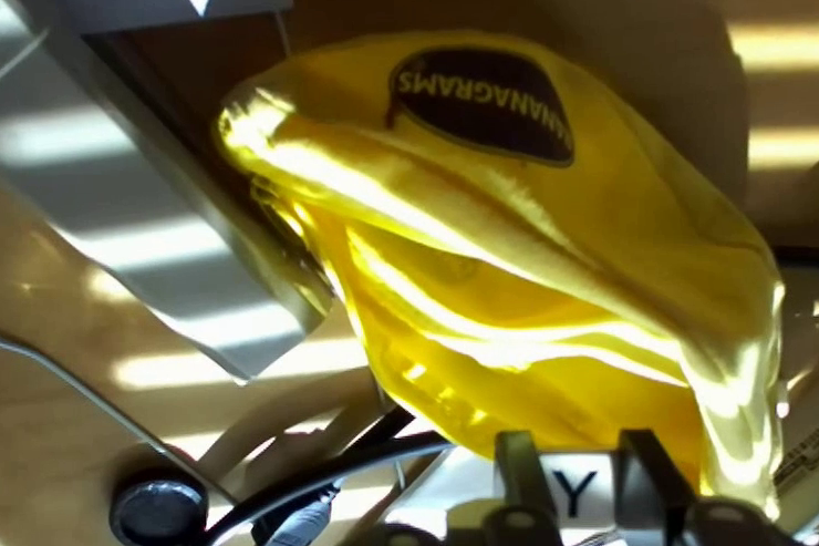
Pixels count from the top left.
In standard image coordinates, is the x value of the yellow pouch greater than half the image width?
yes
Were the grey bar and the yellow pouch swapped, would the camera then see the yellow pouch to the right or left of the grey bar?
left
